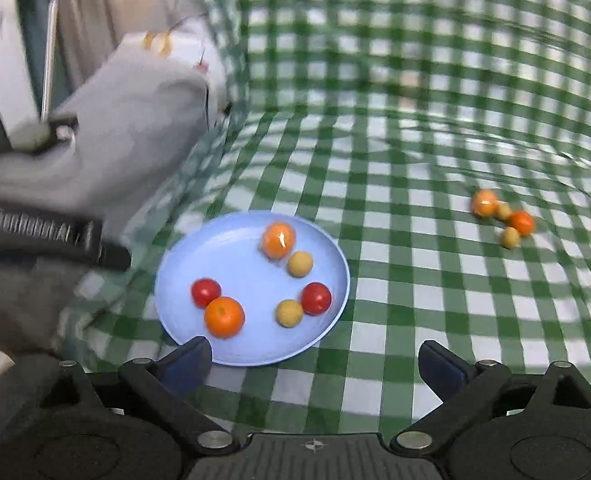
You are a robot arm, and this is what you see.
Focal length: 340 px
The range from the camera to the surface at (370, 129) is 580 mm.
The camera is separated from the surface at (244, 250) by 386 mm.
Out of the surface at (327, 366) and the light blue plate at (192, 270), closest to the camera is the surface at (327, 366).
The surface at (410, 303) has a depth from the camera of 327 mm.
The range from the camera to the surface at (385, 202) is 450 mm.
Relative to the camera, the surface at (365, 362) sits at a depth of 284 mm.
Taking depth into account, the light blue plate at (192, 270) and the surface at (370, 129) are 404 mm apart.
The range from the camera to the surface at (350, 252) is 387 mm.
